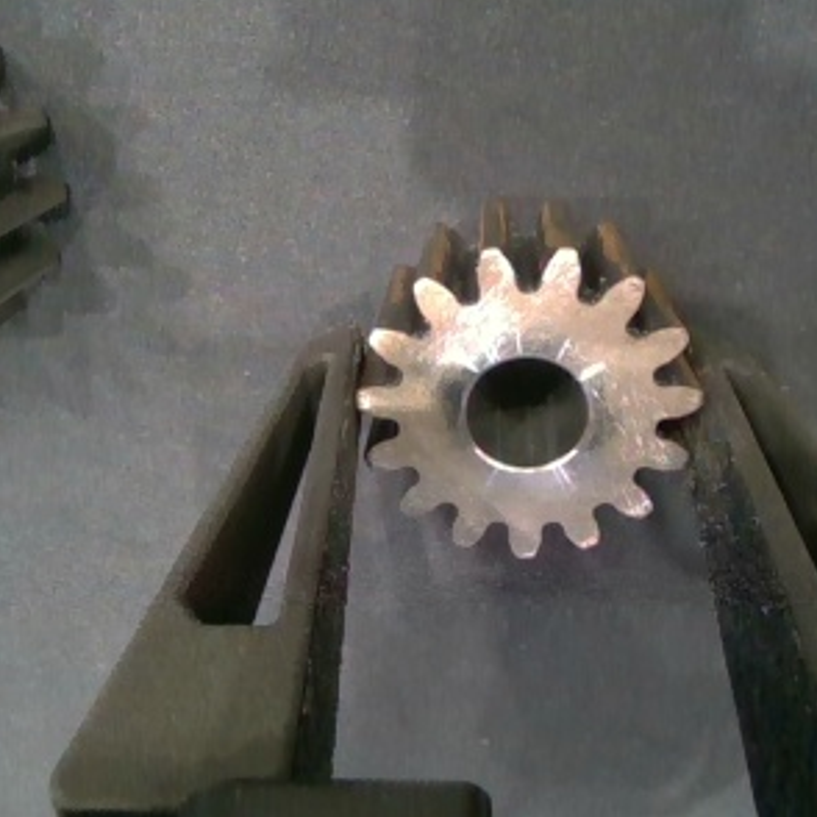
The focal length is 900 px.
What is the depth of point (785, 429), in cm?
10.4
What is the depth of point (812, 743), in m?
0.075
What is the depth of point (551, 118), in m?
0.120
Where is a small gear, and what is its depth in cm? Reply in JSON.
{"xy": [526, 404], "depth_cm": 12.7}
